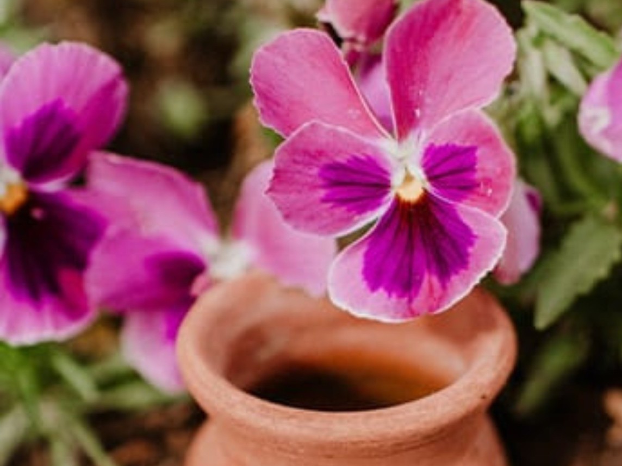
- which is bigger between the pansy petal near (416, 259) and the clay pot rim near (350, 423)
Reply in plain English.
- Probably the clay pot rim.
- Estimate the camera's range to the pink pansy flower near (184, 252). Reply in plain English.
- Its depth is about 44.7 centimetres.
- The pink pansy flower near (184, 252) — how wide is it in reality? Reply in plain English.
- My estimate is 5.5 centimetres.
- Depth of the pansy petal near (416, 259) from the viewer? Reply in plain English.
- Roughly 38.4 centimetres from the viewpoint.
